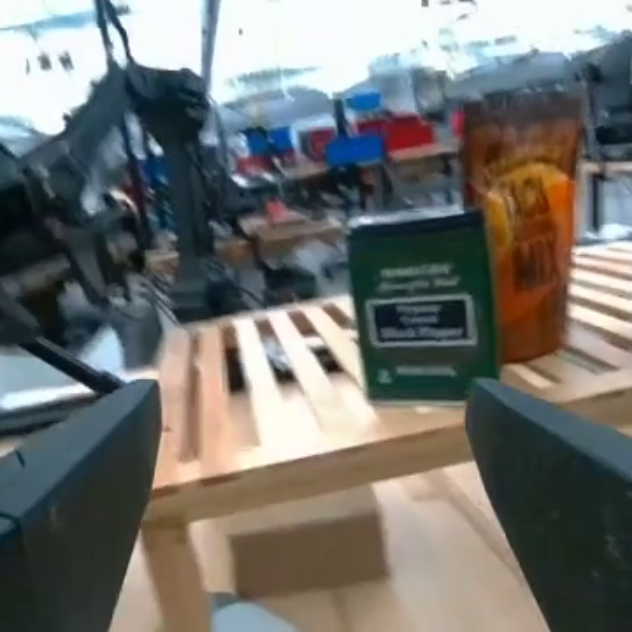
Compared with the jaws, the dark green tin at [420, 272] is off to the right.
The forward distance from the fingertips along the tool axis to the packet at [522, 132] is 17.6 centimetres.
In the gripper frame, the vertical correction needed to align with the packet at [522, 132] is 4.3 centimetres up.
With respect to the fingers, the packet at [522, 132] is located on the right.
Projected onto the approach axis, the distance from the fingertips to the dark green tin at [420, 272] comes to 13.1 centimetres.
